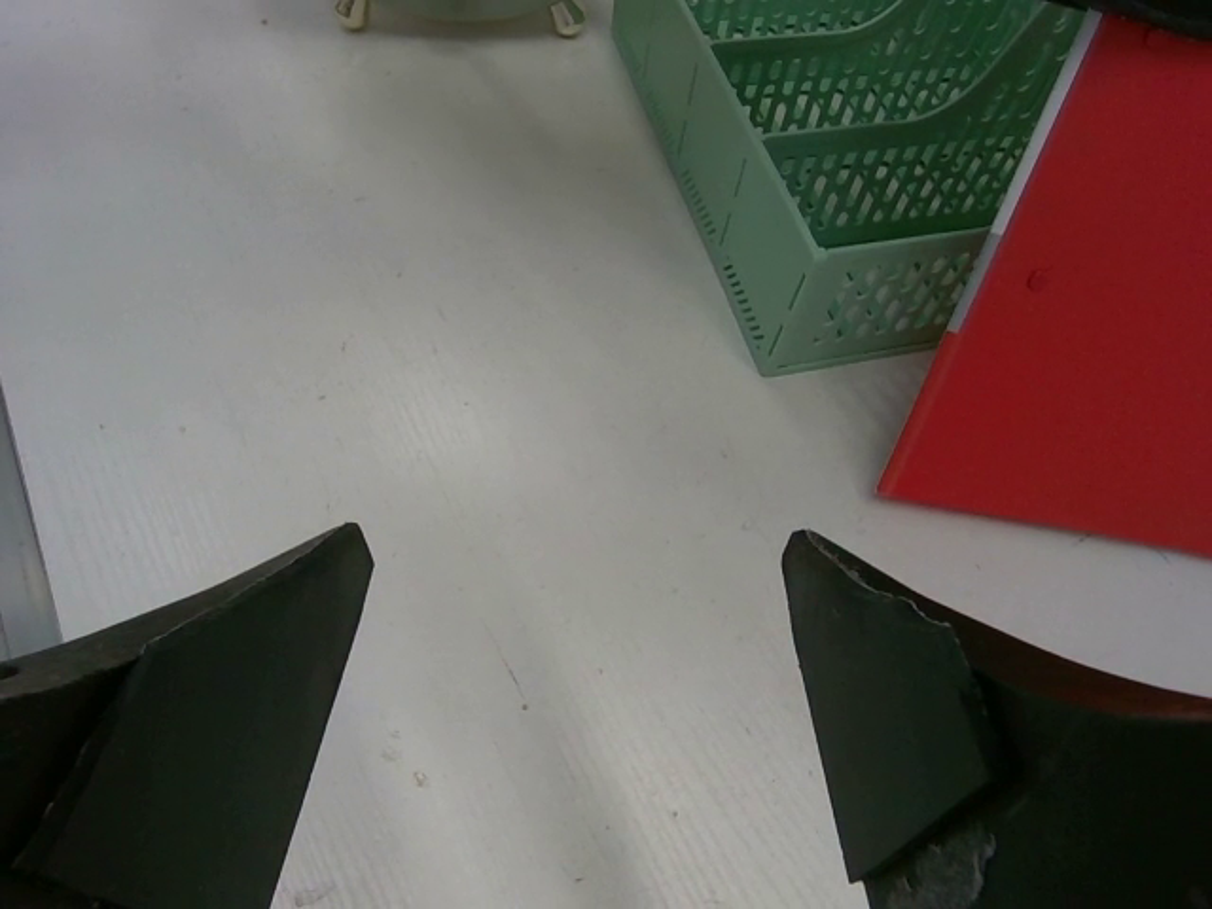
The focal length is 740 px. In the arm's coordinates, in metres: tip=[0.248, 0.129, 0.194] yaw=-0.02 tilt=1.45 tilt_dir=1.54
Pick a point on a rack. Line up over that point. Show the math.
Rack: pixel (834, 154)
Going straight down, the gripper lands at: (544, 739)
Error right in the picture ≈ 0.135 m
Error up in the picture ≈ 0.283 m
Picture right, in the arm's axes = (cos(yaw), sin(yaw)) = (cos(-0.02), sin(-0.02)) = (1.000, -0.020)
Picture up, in the arm's axes = (-sin(yaw), cos(yaw)) = (0.020, 1.000)
Move = error right × picture right + error up × picture up = 0.135 × (1.000, -0.020) + 0.283 × (0.020, 1.000) = (0.141, 0.280) m
Goal = tip + move = (0.248, 0.129) + (0.141, 0.280) = (0.389, 0.409) m
Distance to move = √(0.141² + 0.280²) = 0.313 m
Lined up already (within 0.02 m)? 0.313 ≥ 0.02, so no
